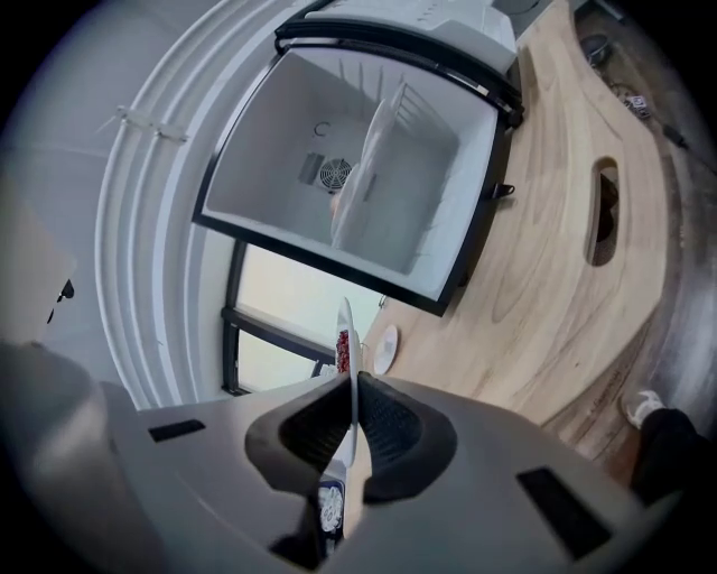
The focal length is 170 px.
distance camera the point at (319, 251)
Report lengths in cm.
22.8 centimetres
How far is the point at (404, 233) from me, looking through this camera (cm)?
41.4 centimetres
Which has more distance from the camera: the point at (355, 244) or the point at (456, 233)?
the point at (355, 244)
If you stretched a string from the point at (296, 218) straight to the point at (404, 233), how long would it be (cm)?
28.4 centimetres
Please tell me the depth of the point at (368, 212) as seen from the camera. Report lengths in cm.
40.6 centimetres
If I'm looking through this camera, how far away is the point at (296, 218) (cm)?
40.6 centimetres
